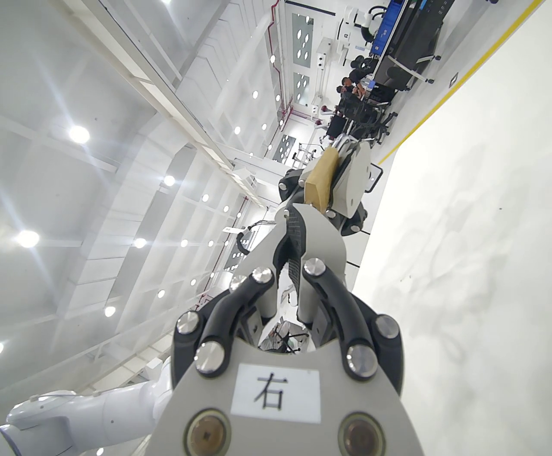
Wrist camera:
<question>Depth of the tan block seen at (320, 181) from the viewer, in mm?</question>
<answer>Roughly 134mm.</answer>
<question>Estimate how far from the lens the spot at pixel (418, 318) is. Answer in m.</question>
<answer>That's 0.253m.</answer>
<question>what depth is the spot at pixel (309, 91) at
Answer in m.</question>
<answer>5.790m or so.</answer>
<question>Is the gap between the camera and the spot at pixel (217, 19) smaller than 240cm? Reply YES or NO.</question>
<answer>NO</answer>
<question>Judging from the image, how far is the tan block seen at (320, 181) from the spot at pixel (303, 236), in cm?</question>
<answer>roughly 5.0cm</answer>
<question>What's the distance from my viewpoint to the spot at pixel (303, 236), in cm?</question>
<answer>Somewhere near 9.9cm.</answer>
